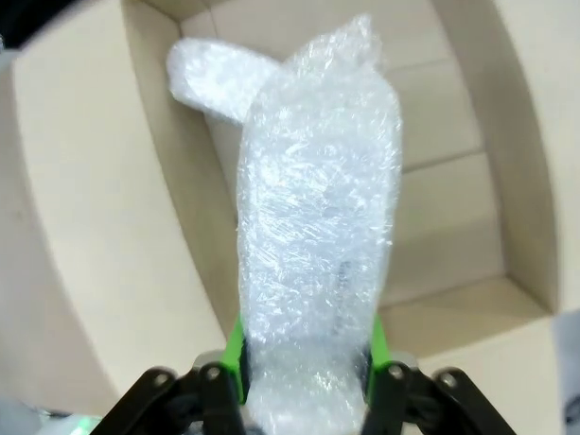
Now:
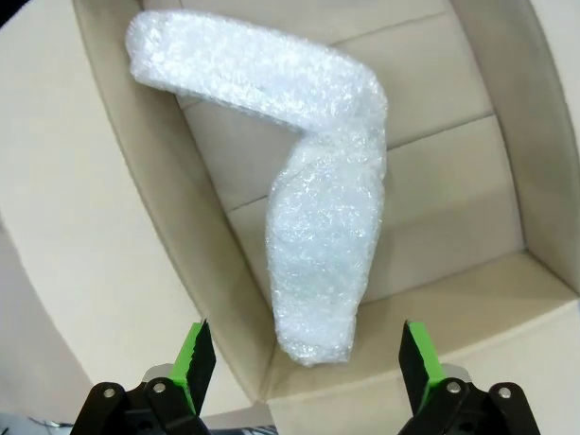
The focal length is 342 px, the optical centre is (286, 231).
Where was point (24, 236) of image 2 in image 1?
[57, 224]
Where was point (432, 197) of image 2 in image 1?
[424, 222]
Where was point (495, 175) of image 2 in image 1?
[482, 206]
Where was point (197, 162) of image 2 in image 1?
[218, 174]
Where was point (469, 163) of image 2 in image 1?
[459, 193]
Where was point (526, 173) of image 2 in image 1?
[510, 205]
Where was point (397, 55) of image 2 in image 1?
[402, 94]
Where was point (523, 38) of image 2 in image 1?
[512, 86]
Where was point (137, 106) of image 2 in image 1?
[172, 121]
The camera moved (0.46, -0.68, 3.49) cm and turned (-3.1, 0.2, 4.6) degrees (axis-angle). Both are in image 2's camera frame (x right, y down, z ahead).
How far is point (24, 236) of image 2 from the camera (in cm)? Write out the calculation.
Same point in image 1: (57, 224)
Lens distortion: too large to triangulate
Depth ≈ 19.2 cm
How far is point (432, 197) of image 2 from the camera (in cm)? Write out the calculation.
Same point in image 1: (424, 222)
Lens distortion: too large to triangulate
Depth ≈ 26.1 cm
